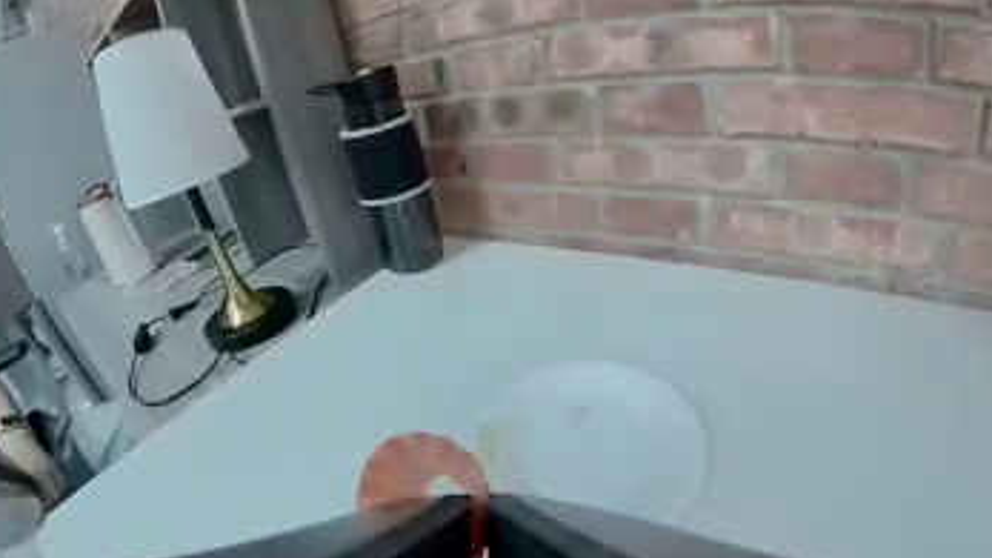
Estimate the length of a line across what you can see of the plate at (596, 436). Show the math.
Physical span ~ 15.1 cm
Edge pixels: (485, 413), (707, 455)
Span in pixels = sqrt((707 - 485)**2 + (455 - 413)**2) = 226 px
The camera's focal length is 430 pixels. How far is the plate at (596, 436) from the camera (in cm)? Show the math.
Depth = focal length * physical span / span in pixels = 430 * 15.1 / 226 = 28.7 cm
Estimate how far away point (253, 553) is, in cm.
6.7
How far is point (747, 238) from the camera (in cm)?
39.3
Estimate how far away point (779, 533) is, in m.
0.190
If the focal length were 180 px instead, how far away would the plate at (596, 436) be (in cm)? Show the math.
Depth = focal length * physical span / span in pixels = 180 * 15.1 / 226 = 12.0 cm
